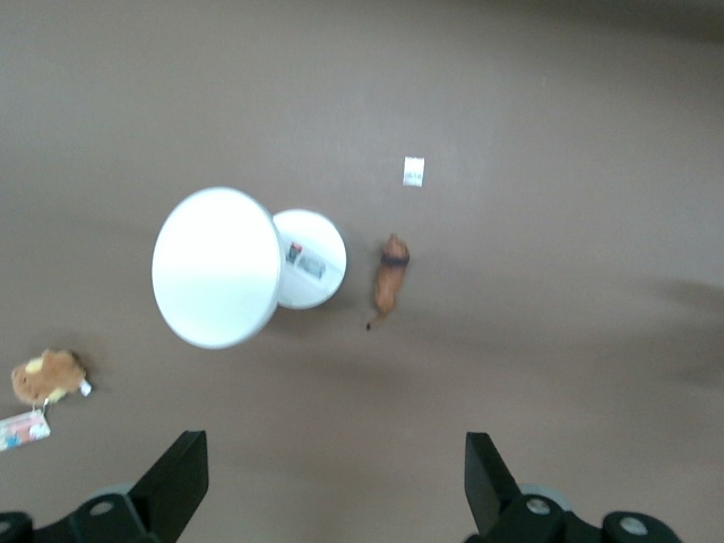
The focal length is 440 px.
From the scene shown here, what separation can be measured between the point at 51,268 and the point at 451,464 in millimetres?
594

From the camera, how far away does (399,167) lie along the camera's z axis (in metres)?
0.547

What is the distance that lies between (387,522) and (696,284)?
52.7 cm

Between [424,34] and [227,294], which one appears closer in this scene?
[227,294]

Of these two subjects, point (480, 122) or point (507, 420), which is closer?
point (480, 122)

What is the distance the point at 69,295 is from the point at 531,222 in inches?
23.85

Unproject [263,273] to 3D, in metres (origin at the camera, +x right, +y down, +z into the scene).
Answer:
(-0.073, -0.002, 0.312)

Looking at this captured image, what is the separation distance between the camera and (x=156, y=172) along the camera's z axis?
1.792 ft

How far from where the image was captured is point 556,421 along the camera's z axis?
595mm

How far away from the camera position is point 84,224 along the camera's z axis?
55.6 centimetres

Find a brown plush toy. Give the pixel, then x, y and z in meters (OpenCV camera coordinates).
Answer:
(45,376), at (-0.406, 0.127, 0.552)

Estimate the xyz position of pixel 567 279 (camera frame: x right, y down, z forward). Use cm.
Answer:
(26.2, 0.5, 56.8)

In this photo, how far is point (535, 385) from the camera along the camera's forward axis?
1.930 feet

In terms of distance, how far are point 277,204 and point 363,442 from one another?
340 mm

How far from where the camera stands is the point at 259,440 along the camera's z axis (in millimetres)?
599

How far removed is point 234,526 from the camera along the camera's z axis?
2.028ft

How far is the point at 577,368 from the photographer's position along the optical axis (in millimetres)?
585

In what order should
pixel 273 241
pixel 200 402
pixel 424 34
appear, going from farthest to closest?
pixel 200 402
pixel 424 34
pixel 273 241
